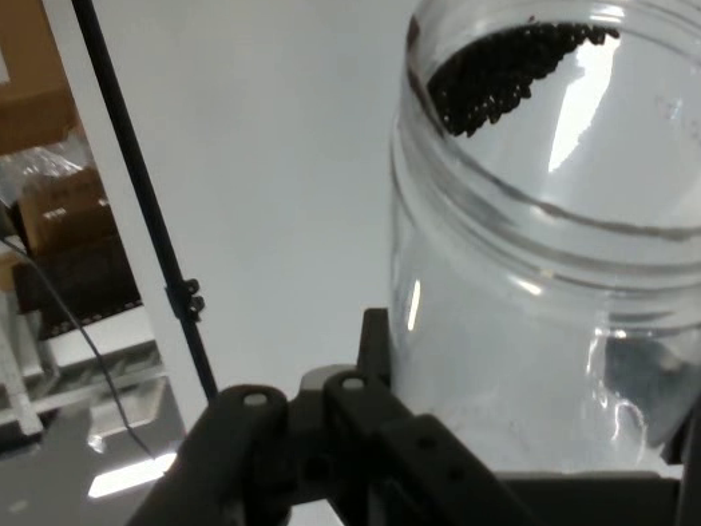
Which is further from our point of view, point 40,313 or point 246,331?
point 40,313

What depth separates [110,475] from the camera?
2.783 m

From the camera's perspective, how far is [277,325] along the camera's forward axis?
1051mm

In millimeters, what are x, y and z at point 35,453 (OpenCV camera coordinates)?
(-1055, 638, 2797)

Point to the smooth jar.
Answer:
(581, 208)

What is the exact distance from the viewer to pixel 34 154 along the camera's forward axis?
3.911 ft

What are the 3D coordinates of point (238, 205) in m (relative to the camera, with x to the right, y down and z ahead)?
(-0.138, -0.071, 1.005)

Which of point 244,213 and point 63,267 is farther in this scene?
point 63,267

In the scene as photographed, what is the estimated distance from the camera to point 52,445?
2780mm

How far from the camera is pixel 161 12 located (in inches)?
37.05

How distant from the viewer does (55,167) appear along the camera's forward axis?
1.262m

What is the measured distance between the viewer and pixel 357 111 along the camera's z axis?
0.979 m

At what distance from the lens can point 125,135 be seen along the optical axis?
78.2 cm

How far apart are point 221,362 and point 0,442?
2205mm

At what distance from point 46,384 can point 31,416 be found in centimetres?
12.4

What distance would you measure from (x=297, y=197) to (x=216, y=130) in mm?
127

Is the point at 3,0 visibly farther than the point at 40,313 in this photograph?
No

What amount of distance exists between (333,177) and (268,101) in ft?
0.397
